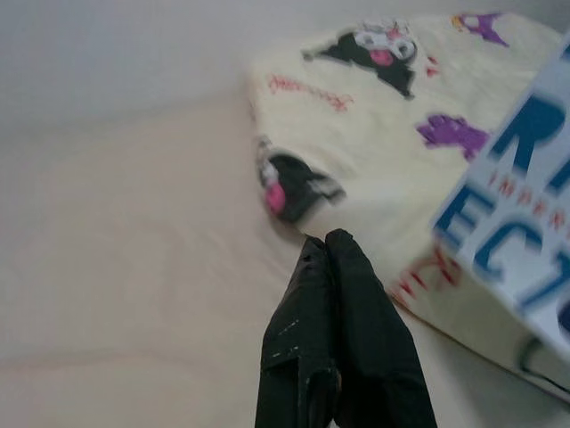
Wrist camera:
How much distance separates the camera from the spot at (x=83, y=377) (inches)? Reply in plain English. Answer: Looks like 13.7 in.
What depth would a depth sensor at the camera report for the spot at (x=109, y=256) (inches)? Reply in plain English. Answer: Depth: 18.6 in.
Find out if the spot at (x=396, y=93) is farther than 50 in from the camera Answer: no
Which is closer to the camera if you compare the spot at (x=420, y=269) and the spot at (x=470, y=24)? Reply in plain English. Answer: Pretty sure it's the spot at (x=420, y=269).
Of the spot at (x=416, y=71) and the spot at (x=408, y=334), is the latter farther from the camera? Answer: no
